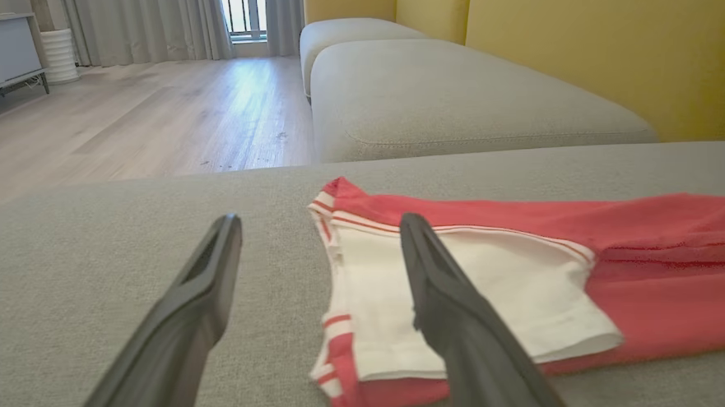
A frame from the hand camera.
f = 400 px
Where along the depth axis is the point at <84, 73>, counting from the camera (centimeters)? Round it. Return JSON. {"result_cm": 300}
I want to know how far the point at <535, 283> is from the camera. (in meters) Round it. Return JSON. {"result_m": 0.24}
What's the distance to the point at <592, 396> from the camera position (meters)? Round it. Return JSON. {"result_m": 0.20}
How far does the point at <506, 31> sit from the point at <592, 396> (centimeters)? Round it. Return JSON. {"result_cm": 130}
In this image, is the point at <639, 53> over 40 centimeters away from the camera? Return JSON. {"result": true}
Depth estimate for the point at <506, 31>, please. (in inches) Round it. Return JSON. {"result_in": 51}
